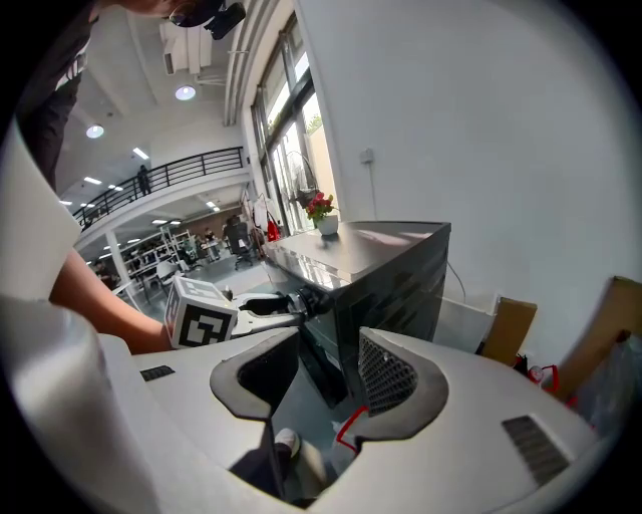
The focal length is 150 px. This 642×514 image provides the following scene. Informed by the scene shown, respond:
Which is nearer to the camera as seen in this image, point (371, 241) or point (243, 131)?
point (371, 241)

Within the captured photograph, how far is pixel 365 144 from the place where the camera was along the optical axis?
84.8 centimetres

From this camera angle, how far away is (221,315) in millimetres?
142

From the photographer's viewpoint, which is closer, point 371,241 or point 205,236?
point 371,241

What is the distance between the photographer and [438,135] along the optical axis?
49.6 cm

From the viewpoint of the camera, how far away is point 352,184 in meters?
1.079

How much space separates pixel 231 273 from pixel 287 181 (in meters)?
2.332

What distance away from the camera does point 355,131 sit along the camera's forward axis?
85.9 centimetres

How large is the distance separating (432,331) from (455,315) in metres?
0.144

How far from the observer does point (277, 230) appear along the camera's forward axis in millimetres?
3447

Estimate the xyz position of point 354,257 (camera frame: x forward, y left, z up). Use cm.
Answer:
(29.8, -5.4, -0.3)

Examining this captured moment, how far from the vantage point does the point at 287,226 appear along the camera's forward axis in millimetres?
3653

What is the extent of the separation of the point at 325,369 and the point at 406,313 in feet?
0.764

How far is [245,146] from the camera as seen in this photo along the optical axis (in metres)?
3.671

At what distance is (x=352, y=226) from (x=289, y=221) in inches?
120.26

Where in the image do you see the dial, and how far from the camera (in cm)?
[306,300], 26.0 cm

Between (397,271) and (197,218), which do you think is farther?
(197,218)

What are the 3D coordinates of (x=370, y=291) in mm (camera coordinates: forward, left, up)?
(226, -67, -55)
